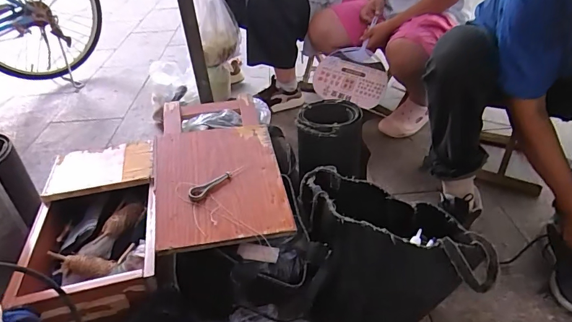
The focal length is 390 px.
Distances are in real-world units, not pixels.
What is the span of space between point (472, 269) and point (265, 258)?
345 millimetres

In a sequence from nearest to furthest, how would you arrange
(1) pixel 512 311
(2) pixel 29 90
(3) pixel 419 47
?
(1) pixel 512 311
(3) pixel 419 47
(2) pixel 29 90

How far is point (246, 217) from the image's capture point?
658 millimetres

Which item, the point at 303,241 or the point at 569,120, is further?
the point at 569,120

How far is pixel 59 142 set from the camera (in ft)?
4.544

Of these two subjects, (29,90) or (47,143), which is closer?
(47,143)

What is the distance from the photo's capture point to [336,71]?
1.119 meters

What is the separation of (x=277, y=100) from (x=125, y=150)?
1.933 ft

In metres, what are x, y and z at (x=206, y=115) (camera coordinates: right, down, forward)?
(-0.173, -0.099, 0.859)

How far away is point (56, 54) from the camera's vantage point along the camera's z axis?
1.762 m

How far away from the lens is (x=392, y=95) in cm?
146.5

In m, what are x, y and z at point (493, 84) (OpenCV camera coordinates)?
(0.367, -0.136, 0.700)

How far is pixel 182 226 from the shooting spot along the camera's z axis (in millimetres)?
635

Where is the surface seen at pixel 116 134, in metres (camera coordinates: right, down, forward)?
(-0.606, -0.096, 1.408)

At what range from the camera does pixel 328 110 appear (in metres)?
0.843

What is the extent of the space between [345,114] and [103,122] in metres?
1.037

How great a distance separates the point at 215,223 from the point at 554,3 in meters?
0.627

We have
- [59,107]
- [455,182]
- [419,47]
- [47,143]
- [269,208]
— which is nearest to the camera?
[269,208]

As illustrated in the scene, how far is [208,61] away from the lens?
135.2 cm

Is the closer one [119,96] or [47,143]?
[47,143]

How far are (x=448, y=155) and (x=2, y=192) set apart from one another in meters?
0.901

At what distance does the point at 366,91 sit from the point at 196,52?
1.584 ft

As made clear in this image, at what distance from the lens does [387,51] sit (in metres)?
1.037
